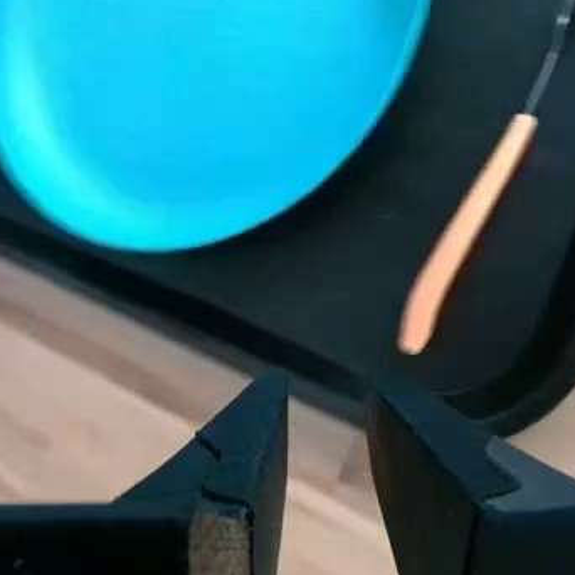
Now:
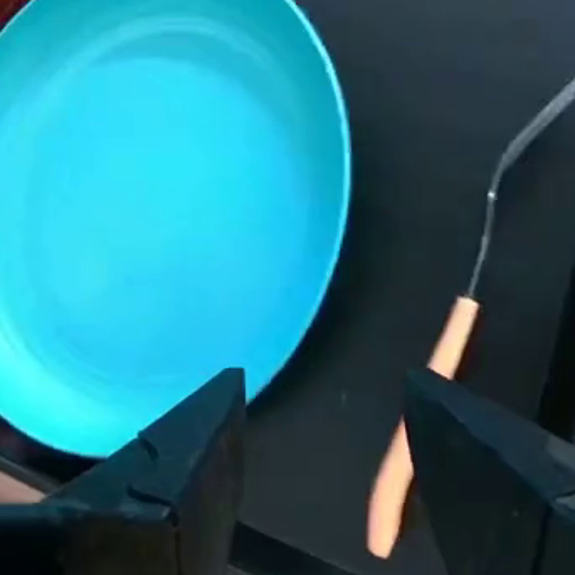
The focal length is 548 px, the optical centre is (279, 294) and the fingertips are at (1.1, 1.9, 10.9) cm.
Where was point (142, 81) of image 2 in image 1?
out of view
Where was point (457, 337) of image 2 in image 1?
[509, 154]
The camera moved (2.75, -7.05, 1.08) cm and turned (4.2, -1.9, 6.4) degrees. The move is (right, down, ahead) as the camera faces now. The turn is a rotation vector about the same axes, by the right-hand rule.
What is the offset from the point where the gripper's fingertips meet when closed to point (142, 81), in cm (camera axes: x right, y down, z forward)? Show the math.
Same point in image 1: out of view, so can't triangulate
Depth: about 29.9 cm
Right of the camera = (x - centre x) * depth / focal length = (142 - 279) * 29.9 / 548 = -7.5 cm
Down from the camera = (y - centre y) * depth / focal length = (81 - 294) * 29.9 / 548 = -11.6 cm
From the fingertips = (right, down, depth) - fingertips = (-7.5, -11.6, 29.9) - (1.1, 1.9, 10.9) = (-8.6, -13.5, 19.0) cm
Would closing now pinch that exact spot? no
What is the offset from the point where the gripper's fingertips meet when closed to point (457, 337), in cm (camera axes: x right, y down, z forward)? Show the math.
Same point in image 1: (509, 154)
Lens distortion: small
Corrected for the turn = (509, 154) rotated by (-4.2, 1.9, -6.4) degrees = (512, 169)
Parallax in y = 169 - 337 = -168 px
Pixels from centre = 169 - 294 = -125 px
Depth = (focal length * move down - pixels from centre * move ahead) / parallax = (548 * (-7.05) - (-125) * 1.08) / (-168) = (-3863.4 - (-135)) / (-168) = -3728.4 / (-168) = 22.2 cm
Right of the camera = (x - centre x) * depth / focal length = (457 - 279) * 22.2 / 548 = 7.2 cm
Down from the camera = (y - centre y) * depth / focal length = (337 - 294) * 22.2 / 548 = 1.7 cm
From the fingertips = (right, down, depth) - fingertips = (7.2, 1.7, 22.2) - (1.1, 1.9, 10.9) = (6.1, -0.2, 11.3) cm
Would closing now pinch that exact spot? no
